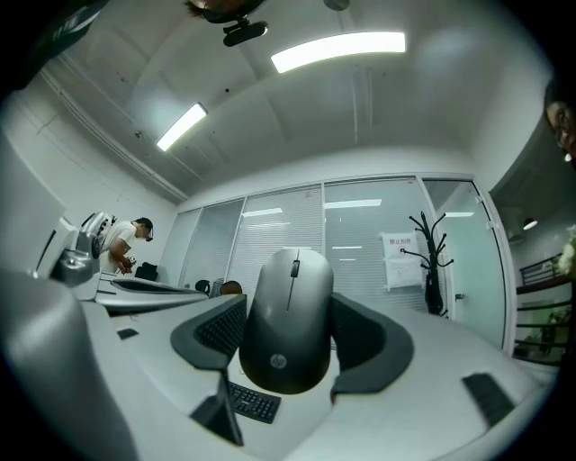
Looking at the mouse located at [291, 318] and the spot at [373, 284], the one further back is the spot at [373, 284].
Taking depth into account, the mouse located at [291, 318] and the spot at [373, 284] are 1.130 metres apart.
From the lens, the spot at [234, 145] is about 2.237 metres away.
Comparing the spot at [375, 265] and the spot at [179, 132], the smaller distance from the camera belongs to the spot at [375, 265].
